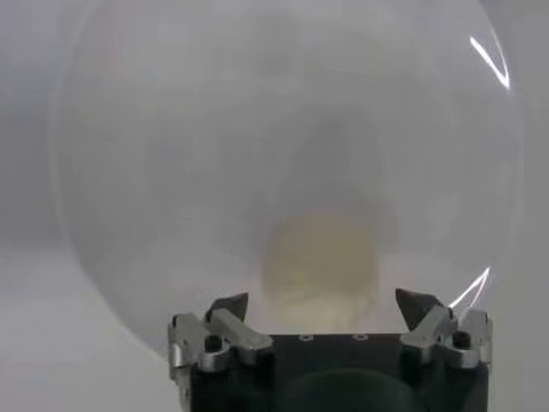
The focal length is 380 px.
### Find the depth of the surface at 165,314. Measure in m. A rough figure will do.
0.24 metres

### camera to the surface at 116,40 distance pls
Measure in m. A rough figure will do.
0.22 metres

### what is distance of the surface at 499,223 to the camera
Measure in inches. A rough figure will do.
11 inches

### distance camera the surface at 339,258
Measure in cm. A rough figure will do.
27 centimetres

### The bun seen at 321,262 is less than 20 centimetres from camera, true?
No

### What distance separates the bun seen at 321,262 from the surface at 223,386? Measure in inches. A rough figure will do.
6 inches

